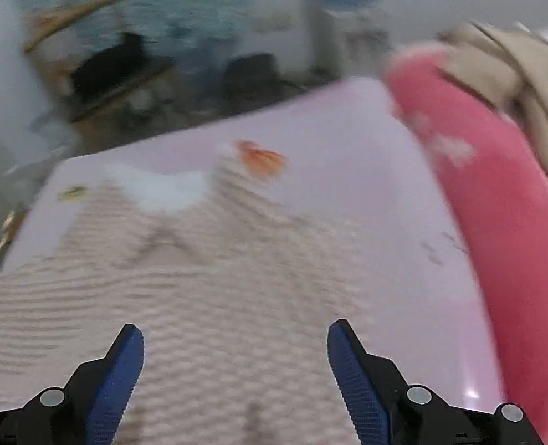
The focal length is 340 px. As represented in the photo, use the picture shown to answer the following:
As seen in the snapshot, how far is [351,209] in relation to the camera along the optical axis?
0.32 metres

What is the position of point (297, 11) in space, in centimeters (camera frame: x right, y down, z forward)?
(13.5, -97.4, 136.1)

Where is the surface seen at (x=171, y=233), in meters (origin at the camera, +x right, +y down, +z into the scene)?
(-0.102, 0.011, 0.332)

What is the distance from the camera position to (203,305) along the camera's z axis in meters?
0.26

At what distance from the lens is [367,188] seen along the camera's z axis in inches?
12.74

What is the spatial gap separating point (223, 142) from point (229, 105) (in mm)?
969

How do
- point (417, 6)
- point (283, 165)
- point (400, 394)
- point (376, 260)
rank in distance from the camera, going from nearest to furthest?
point (400, 394) < point (376, 260) < point (283, 165) < point (417, 6)

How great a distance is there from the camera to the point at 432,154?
336 millimetres

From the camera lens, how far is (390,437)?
2.52 inches

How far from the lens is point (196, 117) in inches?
58.92

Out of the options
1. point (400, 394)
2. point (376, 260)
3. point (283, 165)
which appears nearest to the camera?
point (400, 394)

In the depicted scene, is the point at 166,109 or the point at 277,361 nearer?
the point at 277,361

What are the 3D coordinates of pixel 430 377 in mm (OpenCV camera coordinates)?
(109, 101, 196)

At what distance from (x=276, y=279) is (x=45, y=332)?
0.24 m

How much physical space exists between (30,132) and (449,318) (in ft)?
5.72

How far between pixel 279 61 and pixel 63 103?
1.00 metres

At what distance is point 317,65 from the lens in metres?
1.56

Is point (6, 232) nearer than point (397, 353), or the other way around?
point (397, 353)

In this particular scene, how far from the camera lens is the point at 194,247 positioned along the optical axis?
1.035 ft

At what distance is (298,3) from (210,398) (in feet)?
5.25

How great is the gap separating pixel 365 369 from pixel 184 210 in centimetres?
29.4

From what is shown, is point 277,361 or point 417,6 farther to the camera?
point 417,6

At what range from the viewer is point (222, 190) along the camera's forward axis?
0.34 m
